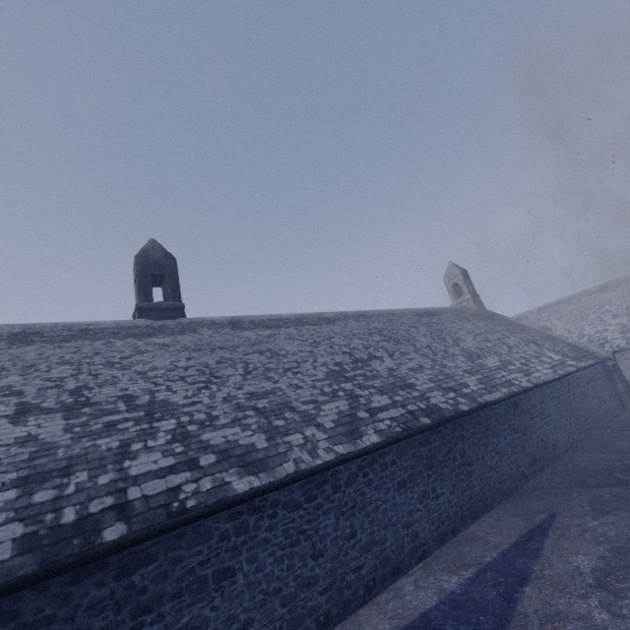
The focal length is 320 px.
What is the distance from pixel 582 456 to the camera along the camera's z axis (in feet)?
40.0

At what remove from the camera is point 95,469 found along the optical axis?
237 inches

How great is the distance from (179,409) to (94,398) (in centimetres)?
212

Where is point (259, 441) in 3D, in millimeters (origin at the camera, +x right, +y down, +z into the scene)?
(-1323, 3009, 7492)

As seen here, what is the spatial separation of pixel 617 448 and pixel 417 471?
9400mm

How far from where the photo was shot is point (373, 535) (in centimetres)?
734

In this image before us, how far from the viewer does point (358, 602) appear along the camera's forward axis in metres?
6.62

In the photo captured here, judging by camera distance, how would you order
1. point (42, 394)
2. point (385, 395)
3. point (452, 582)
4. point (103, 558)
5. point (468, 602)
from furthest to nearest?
1. point (385, 395)
2. point (42, 394)
3. point (452, 582)
4. point (468, 602)
5. point (103, 558)

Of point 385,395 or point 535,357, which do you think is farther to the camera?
point 535,357

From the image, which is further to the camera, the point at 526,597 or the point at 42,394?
the point at 42,394

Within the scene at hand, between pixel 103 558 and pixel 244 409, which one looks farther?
pixel 244 409

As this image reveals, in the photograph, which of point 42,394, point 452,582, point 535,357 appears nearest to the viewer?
point 452,582

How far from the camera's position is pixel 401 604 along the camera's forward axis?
20.9ft

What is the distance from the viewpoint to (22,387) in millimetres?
7883

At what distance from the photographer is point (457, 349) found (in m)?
15.7

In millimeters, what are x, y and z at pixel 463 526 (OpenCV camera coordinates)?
(4145, 5907, 8812)

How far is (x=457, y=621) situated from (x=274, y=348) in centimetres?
916

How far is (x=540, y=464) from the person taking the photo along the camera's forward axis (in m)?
11.8

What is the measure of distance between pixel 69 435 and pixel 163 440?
1887 millimetres

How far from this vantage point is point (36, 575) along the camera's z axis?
4371 mm

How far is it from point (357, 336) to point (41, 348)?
12.0 metres

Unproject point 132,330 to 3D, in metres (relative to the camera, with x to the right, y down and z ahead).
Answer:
(-6.95, 0.58, 11.99)

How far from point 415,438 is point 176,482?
6.38 meters
